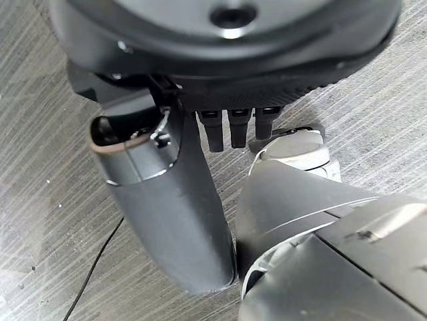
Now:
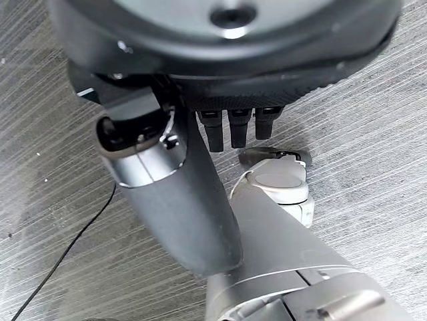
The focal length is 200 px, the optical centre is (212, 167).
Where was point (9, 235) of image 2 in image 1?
[33, 268]
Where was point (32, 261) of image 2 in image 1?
[59, 291]
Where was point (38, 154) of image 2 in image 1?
[48, 182]
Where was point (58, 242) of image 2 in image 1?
[82, 266]
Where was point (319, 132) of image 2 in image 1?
[326, 102]
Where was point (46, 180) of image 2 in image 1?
[60, 205]
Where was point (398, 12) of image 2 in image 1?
on the gripper
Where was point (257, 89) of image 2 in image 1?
on the gripper
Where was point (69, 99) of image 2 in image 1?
[69, 121]
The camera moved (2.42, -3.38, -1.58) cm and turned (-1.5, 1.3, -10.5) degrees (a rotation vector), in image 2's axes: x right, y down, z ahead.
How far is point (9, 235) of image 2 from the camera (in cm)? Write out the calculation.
Match in image 1: (33, 268)
Lens distortion: small
Corrected for the turn = (33, 268) rotated by (1.5, -1.3, 10.5) degrees = (11, 229)
Disparity in y = 229 − 235 = -6 px, too small to triangulate
Depth ≈ 86.3 cm
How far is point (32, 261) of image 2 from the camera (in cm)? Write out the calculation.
Match in image 1: (59, 291)
Lens distortion: small
Corrected for the turn = (59, 291) rotated by (1.5, -1.3, 10.5) degrees = (34, 256)
Disparity in y = 256 − 261 = -5 px, too small to triangulate
Depth ≈ 83.0 cm
